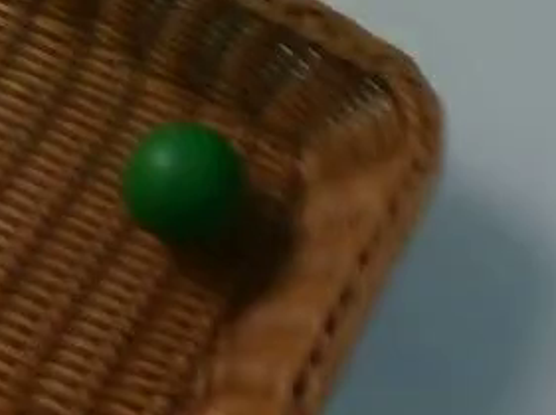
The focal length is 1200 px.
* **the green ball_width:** 4 centimeters.
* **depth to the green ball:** 42 centimeters.
